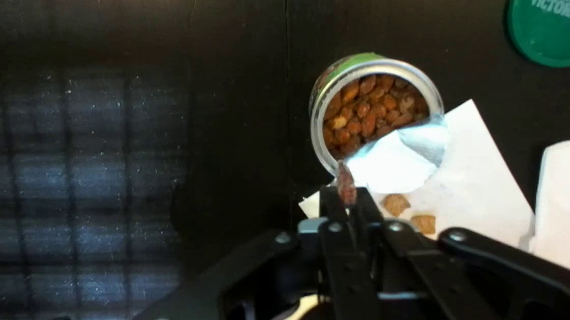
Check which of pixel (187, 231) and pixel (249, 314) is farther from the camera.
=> pixel (187, 231)
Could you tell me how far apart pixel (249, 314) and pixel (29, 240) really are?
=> 34.8 centimeters
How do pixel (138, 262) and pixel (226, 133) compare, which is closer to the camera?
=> pixel (226, 133)
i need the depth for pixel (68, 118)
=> 31.3 centimeters
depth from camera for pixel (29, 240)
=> 35.5 centimeters
